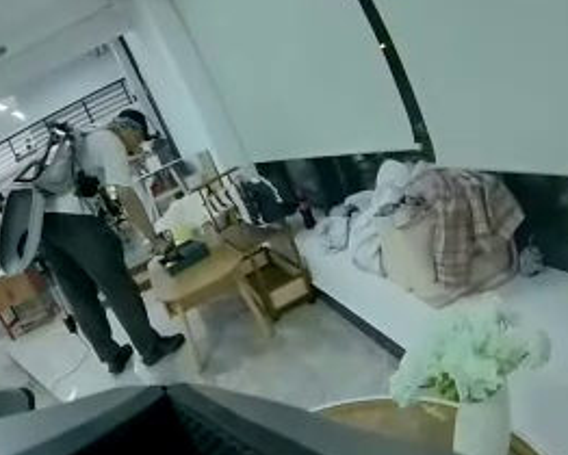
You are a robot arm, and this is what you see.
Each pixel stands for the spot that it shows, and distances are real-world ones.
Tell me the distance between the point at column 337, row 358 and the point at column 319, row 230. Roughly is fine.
Approx. 2 ft.
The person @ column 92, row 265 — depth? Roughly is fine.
Approx. 5 ft.
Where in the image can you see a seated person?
I can't answer that: there isn't a seated person in the photo.
